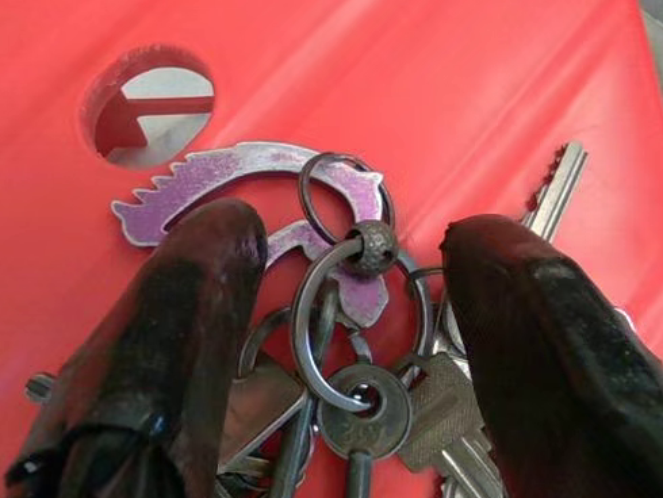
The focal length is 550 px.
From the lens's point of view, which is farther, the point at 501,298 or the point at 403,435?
the point at 403,435

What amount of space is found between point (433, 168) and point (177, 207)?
0.057 metres

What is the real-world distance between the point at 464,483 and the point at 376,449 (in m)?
0.018

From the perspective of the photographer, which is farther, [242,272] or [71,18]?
[71,18]

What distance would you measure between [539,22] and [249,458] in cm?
12.0

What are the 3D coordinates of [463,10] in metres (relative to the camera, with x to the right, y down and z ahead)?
(0.032, -0.059, 0.132)

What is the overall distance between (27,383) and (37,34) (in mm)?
76

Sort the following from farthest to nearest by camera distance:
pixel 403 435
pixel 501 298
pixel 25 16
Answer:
pixel 25 16 → pixel 403 435 → pixel 501 298

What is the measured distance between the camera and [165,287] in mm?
67

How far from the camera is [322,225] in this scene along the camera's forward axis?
11.3cm

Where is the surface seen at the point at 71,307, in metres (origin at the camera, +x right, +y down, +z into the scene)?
(-0.051, 0.012, 0.106)

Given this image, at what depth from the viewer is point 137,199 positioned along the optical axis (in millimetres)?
112

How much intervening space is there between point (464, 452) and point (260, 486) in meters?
0.038

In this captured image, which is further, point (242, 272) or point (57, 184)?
point (57, 184)

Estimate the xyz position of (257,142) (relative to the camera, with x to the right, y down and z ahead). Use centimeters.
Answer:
(-1.6, -2.3, 11.7)

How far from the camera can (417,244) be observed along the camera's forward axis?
0.119 metres

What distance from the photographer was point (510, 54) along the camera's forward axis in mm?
131

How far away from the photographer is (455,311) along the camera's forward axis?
0.338ft

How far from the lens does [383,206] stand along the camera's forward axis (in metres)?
0.118

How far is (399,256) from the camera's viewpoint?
4.40 inches

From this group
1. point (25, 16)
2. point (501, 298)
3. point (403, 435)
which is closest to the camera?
point (501, 298)

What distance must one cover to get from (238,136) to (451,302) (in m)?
0.058

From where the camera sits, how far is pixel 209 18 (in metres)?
0.125
